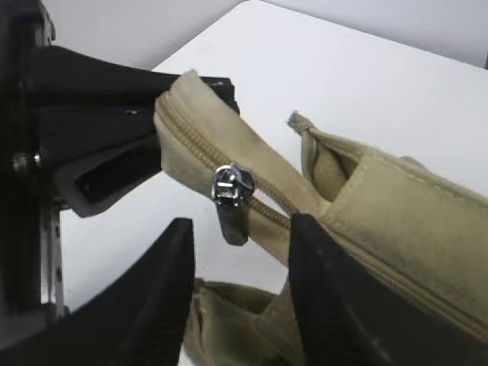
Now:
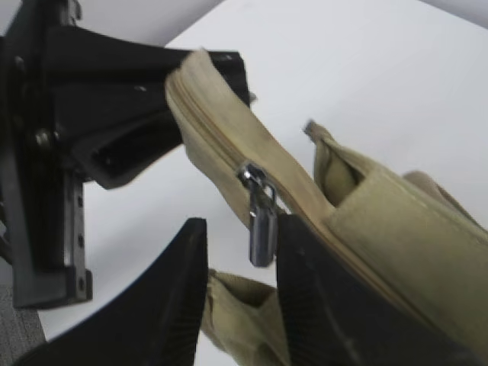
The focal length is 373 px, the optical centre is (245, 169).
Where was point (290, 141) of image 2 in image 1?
hidden
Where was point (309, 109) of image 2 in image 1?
[275, 134]
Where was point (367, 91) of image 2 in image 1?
[329, 113]
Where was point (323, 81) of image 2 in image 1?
[286, 108]
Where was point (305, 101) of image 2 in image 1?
[270, 127]
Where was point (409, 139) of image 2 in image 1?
hidden
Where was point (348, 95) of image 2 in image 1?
[312, 118]
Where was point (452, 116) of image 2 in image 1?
[414, 129]
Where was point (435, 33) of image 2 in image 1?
[386, 57]
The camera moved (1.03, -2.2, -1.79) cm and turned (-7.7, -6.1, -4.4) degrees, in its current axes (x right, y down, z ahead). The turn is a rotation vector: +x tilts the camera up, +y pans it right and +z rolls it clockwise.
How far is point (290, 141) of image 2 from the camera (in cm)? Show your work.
Match in image 1: hidden, so can't triangulate
Estimated depth ~ 40.2 cm
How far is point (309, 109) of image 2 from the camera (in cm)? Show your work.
Match in image 1: (275, 134)
Lens distortion: small
Without the rotation = (275, 134) rotated by (7.7, 6.1, 4.4) degrees = (321, 86)
Parallax in y = 86 - 109 = -23 px
Pixels from centre = 86 - 169 = -83 px
Depth = (focal length * move down - pixels from centre * move ahead) / parallax = (373 * (-2.2) - (-83) * (-1.79)) / (-23) = (-820.6 - 148.57) / (-23) = -969.17 / (-23) = 42.1 cm
